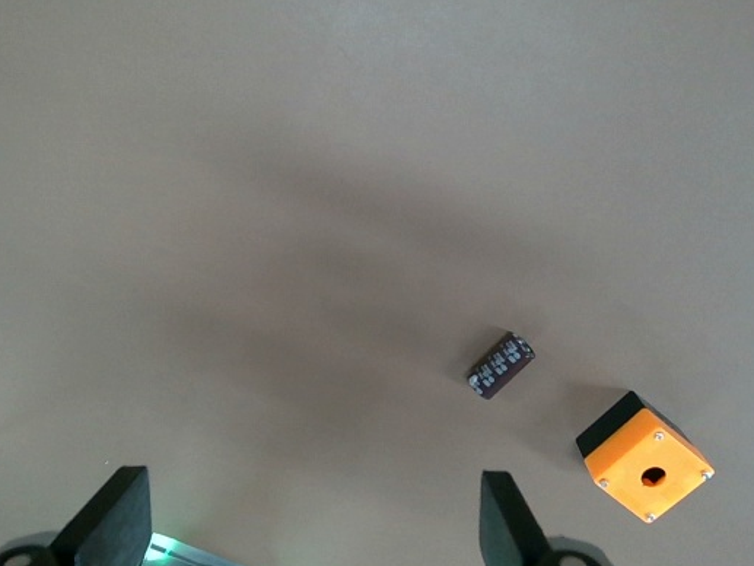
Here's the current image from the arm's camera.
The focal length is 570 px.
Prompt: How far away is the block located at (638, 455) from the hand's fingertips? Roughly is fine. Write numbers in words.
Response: seventeen inches

